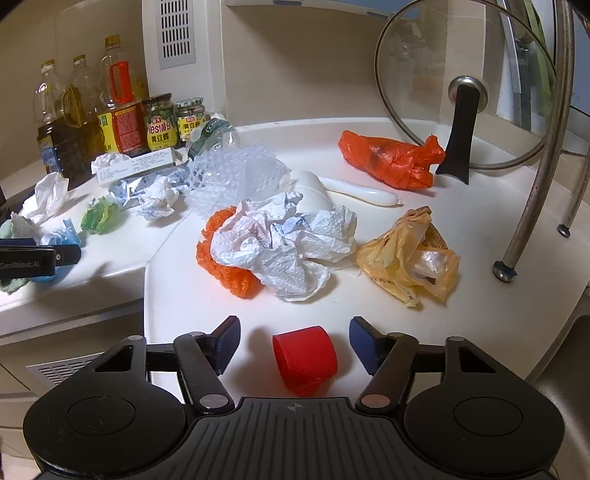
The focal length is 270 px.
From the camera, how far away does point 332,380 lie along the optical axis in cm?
15.3

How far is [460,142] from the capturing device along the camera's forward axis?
34.0cm

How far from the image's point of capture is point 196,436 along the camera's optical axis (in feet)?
0.14

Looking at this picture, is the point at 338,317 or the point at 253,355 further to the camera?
the point at 338,317

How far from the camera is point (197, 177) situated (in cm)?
29.5

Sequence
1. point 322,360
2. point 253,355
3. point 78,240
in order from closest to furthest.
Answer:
point 322,360 → point 253,355 → point 78,240

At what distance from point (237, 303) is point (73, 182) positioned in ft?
1.57

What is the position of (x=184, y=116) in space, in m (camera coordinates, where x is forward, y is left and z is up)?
(0.475, 0.216, 0.276)

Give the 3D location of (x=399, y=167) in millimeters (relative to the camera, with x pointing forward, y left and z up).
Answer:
(322, -137, 111)

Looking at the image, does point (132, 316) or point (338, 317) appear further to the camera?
point (132, 316)

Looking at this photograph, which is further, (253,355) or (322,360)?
(253,355)

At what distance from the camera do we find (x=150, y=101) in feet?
1.42

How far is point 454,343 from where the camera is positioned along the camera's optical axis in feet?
0.26

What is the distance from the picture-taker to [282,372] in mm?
146

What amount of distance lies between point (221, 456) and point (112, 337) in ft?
1.15

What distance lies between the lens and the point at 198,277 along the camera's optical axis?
0.22 metres

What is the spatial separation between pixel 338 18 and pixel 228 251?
424 millimetres

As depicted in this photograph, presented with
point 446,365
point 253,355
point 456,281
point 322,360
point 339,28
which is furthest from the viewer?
point 339,28

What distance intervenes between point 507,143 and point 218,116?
57.3 cm

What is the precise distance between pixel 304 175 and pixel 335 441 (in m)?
0.29

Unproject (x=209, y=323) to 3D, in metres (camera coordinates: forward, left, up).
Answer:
(0.186, 0.059, -0.049)

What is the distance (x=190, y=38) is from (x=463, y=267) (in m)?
0.64

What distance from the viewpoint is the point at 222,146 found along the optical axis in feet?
1.18
